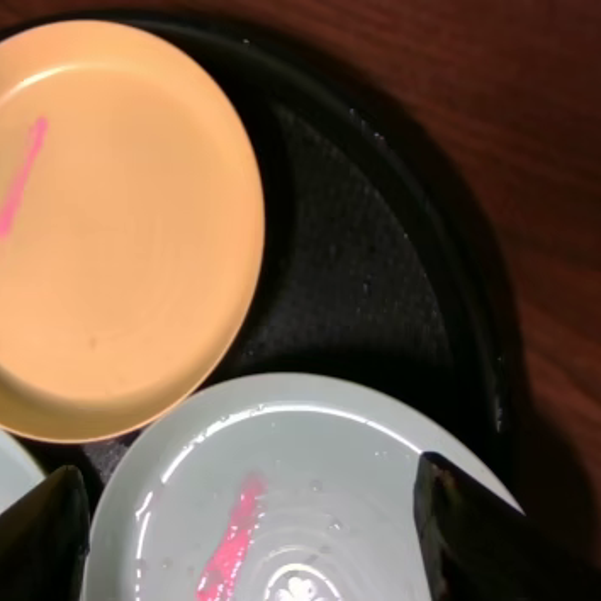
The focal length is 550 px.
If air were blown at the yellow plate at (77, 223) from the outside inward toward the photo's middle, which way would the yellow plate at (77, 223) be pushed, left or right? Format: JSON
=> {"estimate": "right"}
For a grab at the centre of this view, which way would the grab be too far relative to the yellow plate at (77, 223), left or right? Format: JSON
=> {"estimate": "right"}
